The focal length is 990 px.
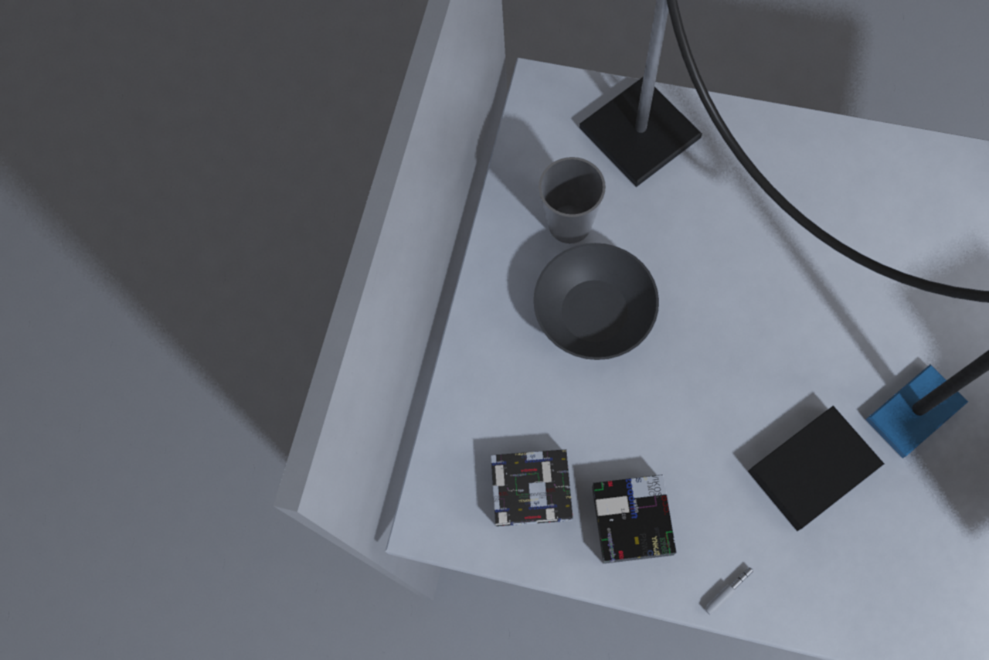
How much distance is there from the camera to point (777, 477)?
1.056 metres

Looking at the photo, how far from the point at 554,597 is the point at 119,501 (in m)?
0.810

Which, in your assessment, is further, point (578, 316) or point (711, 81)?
point (711, 81)

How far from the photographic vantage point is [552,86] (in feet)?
4.113

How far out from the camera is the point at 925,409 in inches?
41.63

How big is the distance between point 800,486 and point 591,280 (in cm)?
32.7

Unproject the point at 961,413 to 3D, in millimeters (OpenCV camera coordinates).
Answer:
(515, 92, 1093)

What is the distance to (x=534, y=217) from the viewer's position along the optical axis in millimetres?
1195

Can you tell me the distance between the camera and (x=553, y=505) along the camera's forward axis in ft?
3.460

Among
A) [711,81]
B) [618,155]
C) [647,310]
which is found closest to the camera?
[647,310]

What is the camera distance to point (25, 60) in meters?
2.139

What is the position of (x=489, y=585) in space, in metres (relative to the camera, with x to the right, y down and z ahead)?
(-0.009, 0.447, 1.733)

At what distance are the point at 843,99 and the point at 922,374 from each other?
1083 mm

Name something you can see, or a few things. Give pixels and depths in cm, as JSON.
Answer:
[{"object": "cup", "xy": [571, 196], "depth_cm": 117.7}]

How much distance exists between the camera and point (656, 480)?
105.6 centimetres

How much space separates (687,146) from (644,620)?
0.877 m

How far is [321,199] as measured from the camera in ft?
6.548

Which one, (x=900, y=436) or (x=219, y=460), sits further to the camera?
(x=219, y=460)
